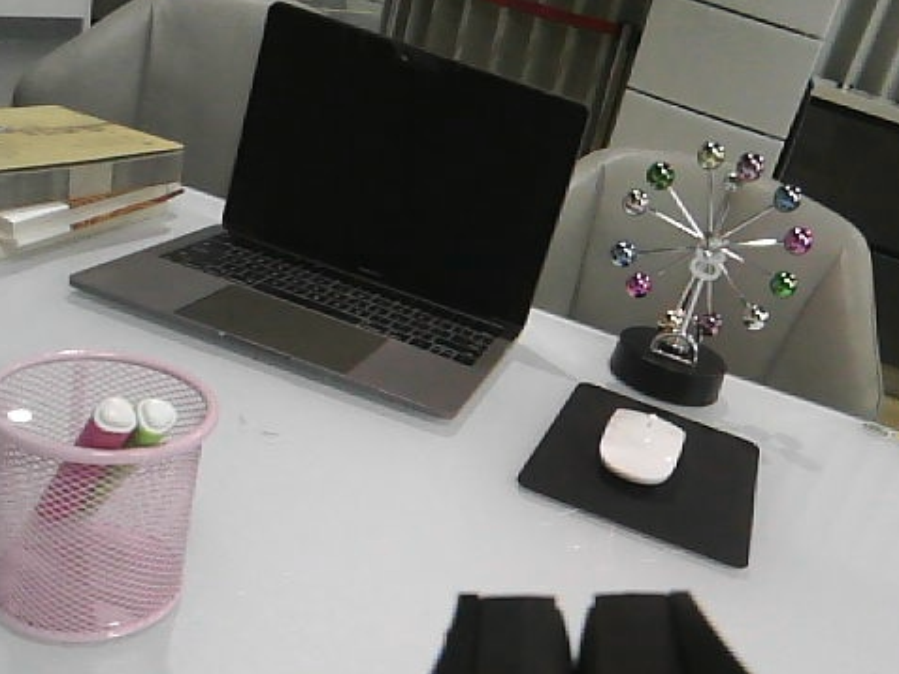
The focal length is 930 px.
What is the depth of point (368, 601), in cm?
47.7
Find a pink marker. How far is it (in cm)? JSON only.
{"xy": [110, 424], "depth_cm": 34.9}
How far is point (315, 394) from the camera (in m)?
0.651
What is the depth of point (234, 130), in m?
1.225
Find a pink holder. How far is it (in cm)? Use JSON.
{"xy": [85, 520], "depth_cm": 37.2}
